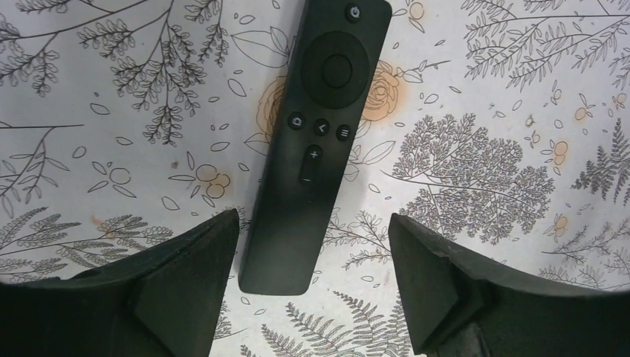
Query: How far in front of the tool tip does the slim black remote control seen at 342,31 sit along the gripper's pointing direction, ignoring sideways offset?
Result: 5.4 cm from the fingertips.
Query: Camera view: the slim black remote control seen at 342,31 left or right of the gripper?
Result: Right, no doubt.
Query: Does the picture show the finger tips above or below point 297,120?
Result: The finger tips appear below point 297,120 in the picture.
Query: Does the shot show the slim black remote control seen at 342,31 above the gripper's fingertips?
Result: Yes.
